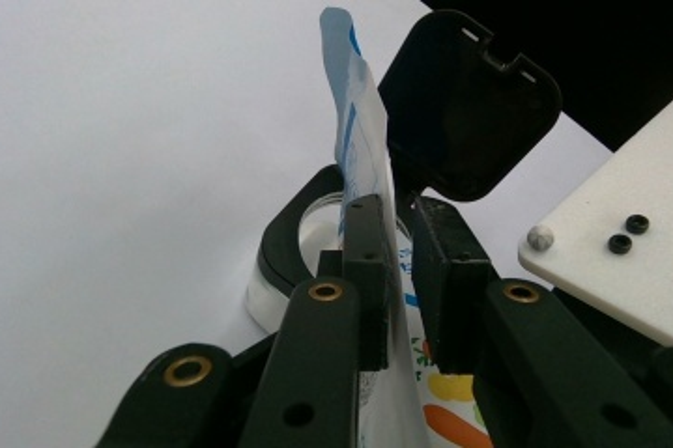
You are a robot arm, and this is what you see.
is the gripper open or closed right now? The jaws are nearly closed, with only a narrow gap between them where the thin packet is.
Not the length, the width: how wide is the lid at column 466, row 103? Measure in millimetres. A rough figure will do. 72 millimeters
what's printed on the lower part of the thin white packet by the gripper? It has a colourful print with orange and yellow shapes that look like vegetables or fruit.
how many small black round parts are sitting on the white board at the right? There are two small black round parts on the white board.
